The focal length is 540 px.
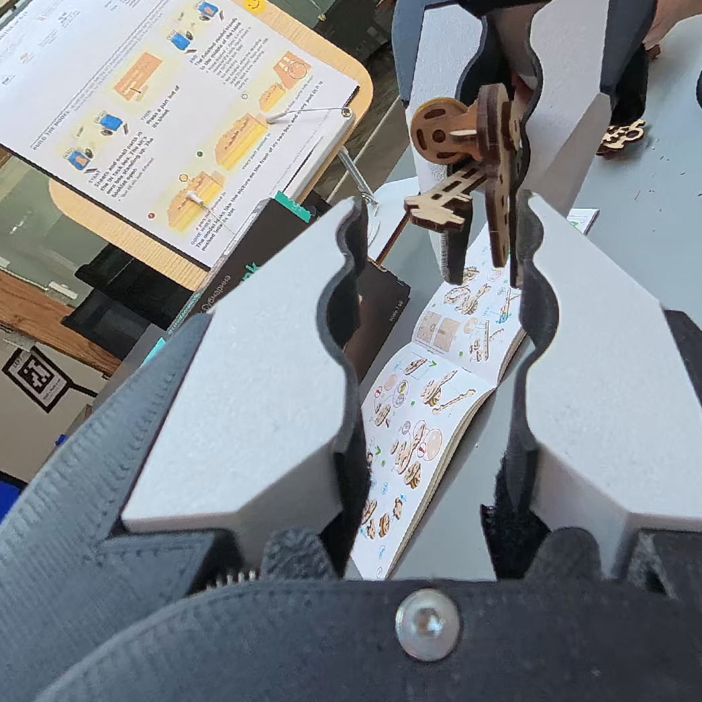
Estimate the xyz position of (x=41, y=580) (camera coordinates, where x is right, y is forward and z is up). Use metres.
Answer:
(-0.031, 0.070, -0.022)

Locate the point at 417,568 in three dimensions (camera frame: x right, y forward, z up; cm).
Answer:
(4.7, 36.1, -12.7)

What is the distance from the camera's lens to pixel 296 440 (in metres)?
0.078

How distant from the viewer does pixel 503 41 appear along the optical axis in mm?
186

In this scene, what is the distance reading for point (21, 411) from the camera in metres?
4.530

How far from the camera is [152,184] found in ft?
2.026

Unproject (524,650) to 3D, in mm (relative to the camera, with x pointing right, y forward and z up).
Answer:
(16, 52, -26)

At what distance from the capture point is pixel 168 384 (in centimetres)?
8.8

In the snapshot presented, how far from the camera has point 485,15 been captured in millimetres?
180

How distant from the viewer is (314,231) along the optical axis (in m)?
0.116

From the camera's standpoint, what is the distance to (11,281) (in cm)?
263.2

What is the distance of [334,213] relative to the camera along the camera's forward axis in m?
0.121
